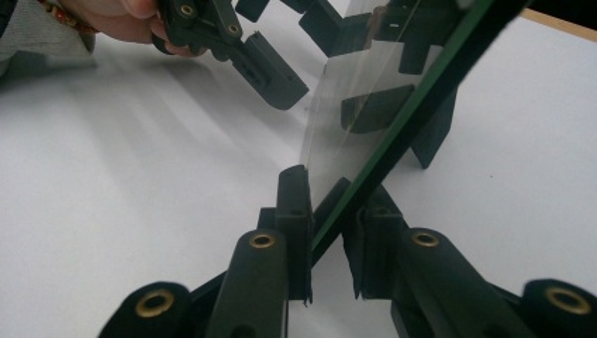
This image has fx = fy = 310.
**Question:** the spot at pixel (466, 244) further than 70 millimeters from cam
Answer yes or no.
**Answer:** Yes

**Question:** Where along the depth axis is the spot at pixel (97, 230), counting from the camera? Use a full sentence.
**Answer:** The depth at the spot at pixel (97, 230) is 157 millimeters.

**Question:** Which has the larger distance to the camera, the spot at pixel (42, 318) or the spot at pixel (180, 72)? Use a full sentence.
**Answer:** Comparing how far the spot at pixel (42, 318) and the spot at pixel (180, 72) are from the camera, the farther is the spot at pixel (180, 72).

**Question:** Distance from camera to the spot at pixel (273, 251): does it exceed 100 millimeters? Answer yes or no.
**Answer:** No

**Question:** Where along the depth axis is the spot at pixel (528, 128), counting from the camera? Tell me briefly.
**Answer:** The depth of the spot at pixel (528, 128) is 218 millimeters.

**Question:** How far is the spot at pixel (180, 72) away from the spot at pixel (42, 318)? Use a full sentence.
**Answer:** Going straight from the spot at pixel (180, 72) to the spot at pixel (42, 318) covers 191 millimeters.

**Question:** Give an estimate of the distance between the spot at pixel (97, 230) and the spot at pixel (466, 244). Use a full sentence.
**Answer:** A string stretched from the spot at pixel (97, 230) to the spot at pixel (466, 244) would measure 190 millimeters.

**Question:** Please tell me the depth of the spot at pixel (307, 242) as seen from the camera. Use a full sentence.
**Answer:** Along the camera's viewing axis, the spot at pixel (307, 242) is 75 millimeters out.

